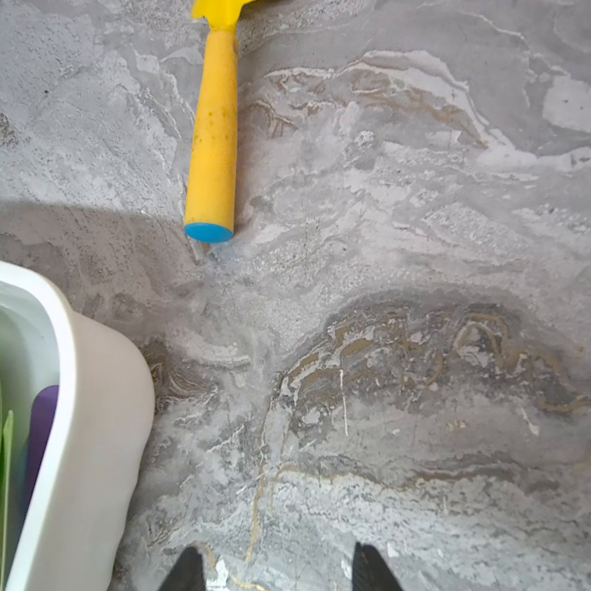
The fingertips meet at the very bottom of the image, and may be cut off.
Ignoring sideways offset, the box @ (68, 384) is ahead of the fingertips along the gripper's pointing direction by 0.057m.
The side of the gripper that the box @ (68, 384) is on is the left.
